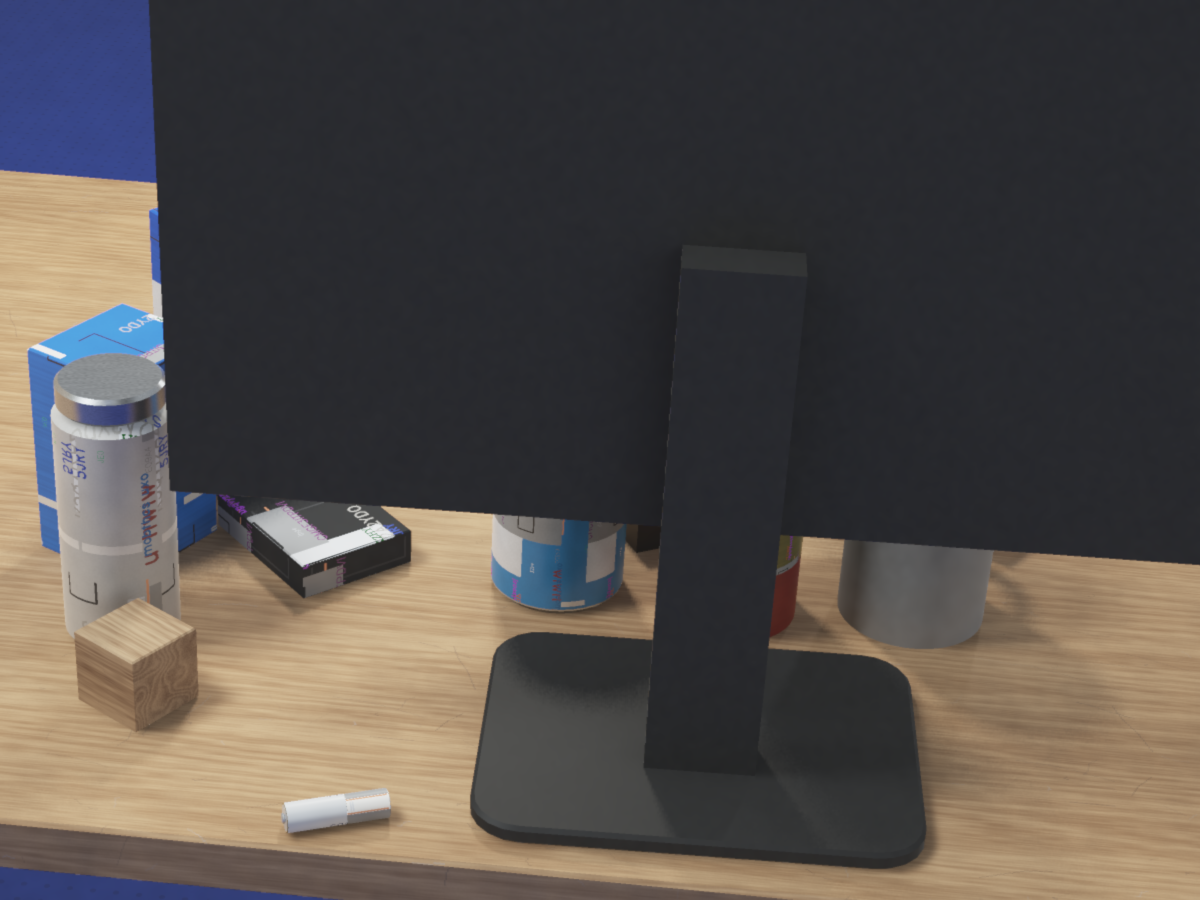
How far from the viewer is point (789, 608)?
1.280m

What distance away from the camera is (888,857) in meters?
1.102

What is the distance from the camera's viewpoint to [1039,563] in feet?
4.456

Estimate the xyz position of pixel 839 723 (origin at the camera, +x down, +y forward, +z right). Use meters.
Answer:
(0.139, 1.192, 0.122)

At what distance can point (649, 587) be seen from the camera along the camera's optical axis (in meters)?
1.314

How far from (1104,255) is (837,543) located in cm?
37.0

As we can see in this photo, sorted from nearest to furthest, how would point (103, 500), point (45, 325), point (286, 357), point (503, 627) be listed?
point (286, 357)
point (103, 500)
point (503, 627)
point (45, 325)

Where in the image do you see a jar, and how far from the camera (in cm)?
(113,487), 117.4 cm

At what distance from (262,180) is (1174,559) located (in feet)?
1.511

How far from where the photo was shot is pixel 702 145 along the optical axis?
101.9cm

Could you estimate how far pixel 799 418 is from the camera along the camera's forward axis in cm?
108.2

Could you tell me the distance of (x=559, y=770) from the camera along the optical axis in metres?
1.145

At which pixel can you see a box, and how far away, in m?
(316,539), 1.298 m

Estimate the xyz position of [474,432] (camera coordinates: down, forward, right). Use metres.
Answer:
(-0.008, 1.095, -0.059)

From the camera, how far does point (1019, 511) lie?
110.0 centimetres

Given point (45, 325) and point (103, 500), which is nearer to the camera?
point (103, 500)

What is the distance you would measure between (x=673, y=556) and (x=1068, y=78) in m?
0.282

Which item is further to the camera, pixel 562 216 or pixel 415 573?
pixel 415 573

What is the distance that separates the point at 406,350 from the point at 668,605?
0.172 metres
